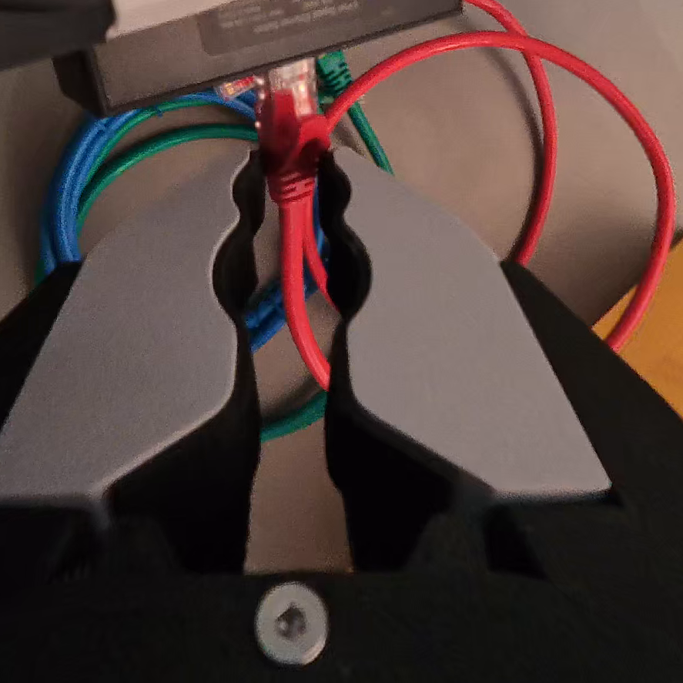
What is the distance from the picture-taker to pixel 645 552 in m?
0.067

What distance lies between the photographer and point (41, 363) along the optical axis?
79 millimetres

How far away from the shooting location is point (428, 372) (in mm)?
81

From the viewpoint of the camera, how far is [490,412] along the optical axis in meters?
0.077

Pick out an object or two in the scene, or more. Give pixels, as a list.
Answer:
- red ethernet cord [289,132]

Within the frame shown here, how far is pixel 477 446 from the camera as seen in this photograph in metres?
0.074

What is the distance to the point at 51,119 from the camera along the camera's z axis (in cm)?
21.9
